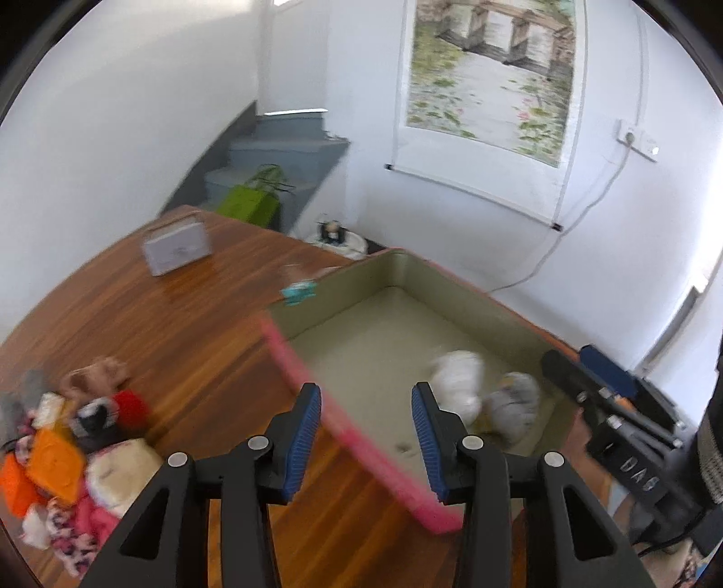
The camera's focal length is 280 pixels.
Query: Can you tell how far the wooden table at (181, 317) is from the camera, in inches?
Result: The estimated depth of the wooden table at (181, 317) from the camera is 11.4 inches.
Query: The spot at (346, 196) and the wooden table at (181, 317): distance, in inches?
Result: Going straight from the spot at (346, 196) to the wooden table at (181, 317) covers 50.9 inches.
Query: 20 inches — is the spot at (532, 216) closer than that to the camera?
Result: no
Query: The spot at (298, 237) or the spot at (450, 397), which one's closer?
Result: Looking at the spot at (450, 397) and the spot at (298, 237), what sits nearer the lens is the spot at (450, 397).
